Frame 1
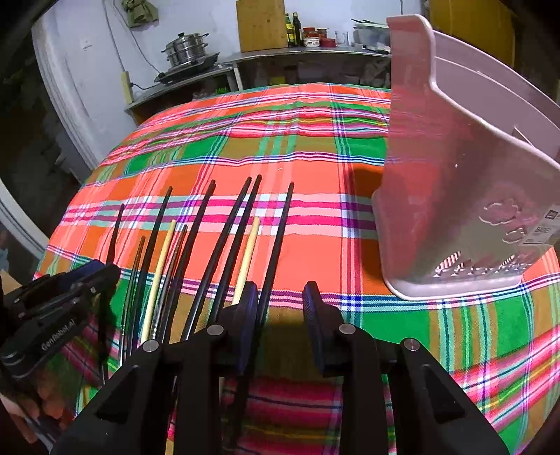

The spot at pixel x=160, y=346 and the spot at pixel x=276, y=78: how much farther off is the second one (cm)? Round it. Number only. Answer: 105
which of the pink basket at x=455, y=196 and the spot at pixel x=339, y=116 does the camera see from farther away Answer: spot at pixel x=339, y=116
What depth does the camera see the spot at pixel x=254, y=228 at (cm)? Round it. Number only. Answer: 16
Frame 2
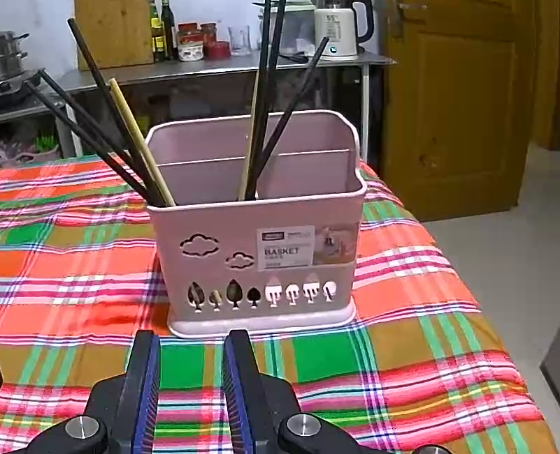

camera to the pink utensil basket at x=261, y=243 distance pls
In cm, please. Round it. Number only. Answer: 28
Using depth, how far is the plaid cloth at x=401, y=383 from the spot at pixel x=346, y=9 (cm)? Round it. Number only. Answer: 128
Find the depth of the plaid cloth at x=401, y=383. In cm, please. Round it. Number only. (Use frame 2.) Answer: 27
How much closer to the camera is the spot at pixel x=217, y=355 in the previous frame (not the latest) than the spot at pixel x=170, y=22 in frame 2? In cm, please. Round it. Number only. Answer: 144
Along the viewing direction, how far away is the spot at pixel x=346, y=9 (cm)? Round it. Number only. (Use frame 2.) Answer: 126
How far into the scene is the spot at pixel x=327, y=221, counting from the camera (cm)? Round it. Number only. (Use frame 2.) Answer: 28
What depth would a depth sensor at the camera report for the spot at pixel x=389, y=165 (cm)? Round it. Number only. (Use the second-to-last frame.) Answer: 12
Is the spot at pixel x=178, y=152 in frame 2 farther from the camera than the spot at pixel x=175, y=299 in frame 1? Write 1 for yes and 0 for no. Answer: 1
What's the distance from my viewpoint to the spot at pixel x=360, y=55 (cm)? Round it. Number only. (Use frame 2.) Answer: 138
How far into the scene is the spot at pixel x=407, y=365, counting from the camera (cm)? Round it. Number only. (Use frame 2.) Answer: 28
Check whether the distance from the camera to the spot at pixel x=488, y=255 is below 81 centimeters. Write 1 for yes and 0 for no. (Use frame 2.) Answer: 0
